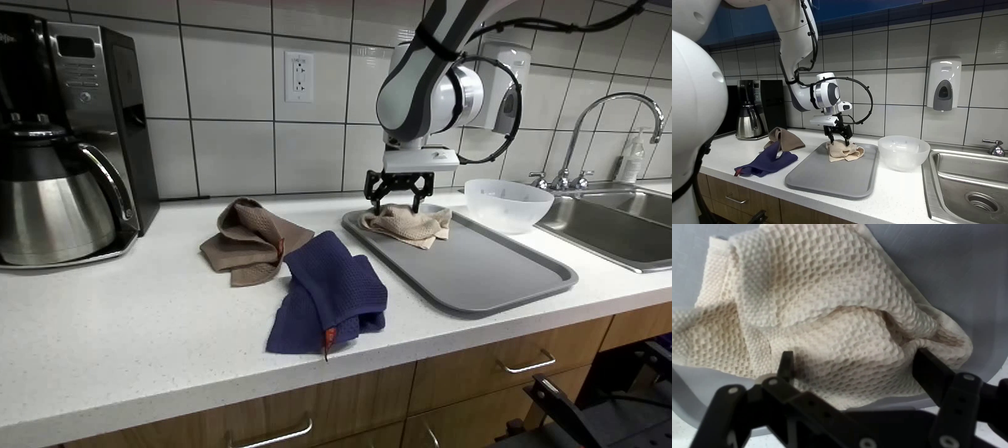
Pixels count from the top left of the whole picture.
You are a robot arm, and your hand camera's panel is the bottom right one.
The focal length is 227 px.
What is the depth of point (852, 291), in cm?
13.3
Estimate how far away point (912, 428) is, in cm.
8.3
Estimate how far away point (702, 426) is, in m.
0.084
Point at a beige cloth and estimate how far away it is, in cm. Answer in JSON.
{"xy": [833, 301], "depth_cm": 13.5}
